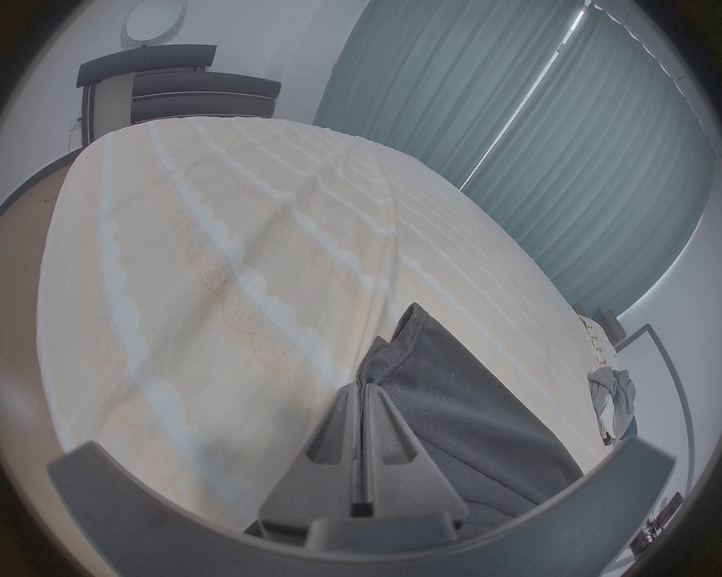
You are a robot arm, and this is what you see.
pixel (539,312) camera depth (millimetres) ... 343
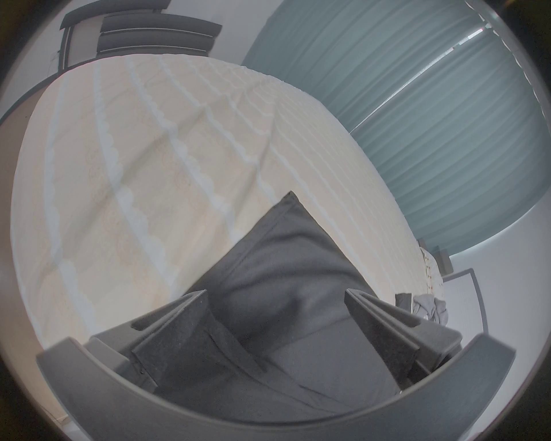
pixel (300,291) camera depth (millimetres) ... 148
